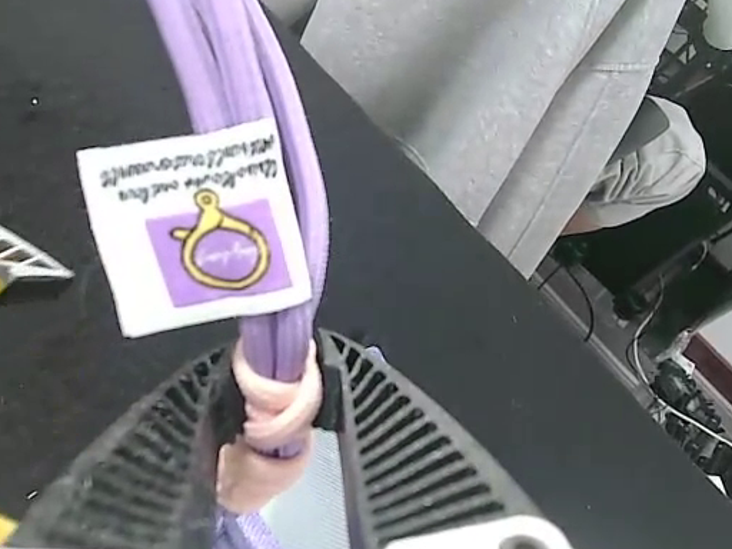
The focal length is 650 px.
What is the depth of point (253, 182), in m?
0.101
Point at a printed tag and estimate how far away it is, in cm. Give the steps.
Pixel: (192, 212)
Opposite edges: (97, 245), (294, 209)
Apparent size = √((294 - 97)² + (245 - 209)²) = 200 px
Physical size ≈ 3.1 cm
Distance from the camera = focal length × physical size / apparent size = 650 × 3.1 / 200 = 10.1 cm
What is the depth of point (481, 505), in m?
0.088
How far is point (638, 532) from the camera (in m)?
0.400
